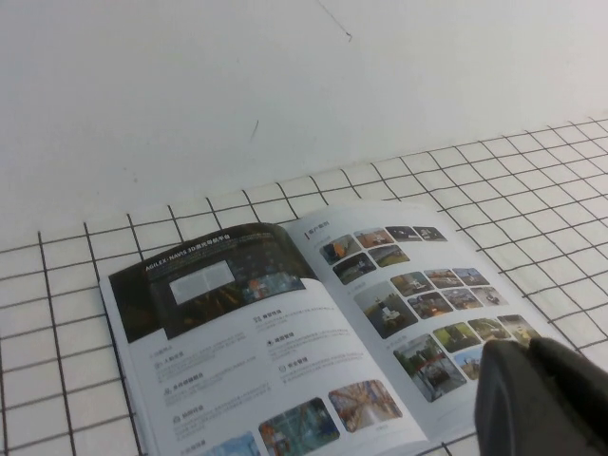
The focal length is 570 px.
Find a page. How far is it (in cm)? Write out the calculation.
Position in the image: (243, 360)
Opposite edges: (131, 393), (349, 326)
Span in pixels = √((349 - 131)² + (393 - 326)²) = 228 px
Real span ≈ 20.9 cm
Distance from the camera = focal length × real span / span in pixels = 570 × 20.9 / 228 = 52.2 cm
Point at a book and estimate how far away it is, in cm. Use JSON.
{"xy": [326, 334], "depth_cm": 54.1}
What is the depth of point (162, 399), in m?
0.500
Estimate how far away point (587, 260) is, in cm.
71.2
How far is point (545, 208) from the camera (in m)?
0.783
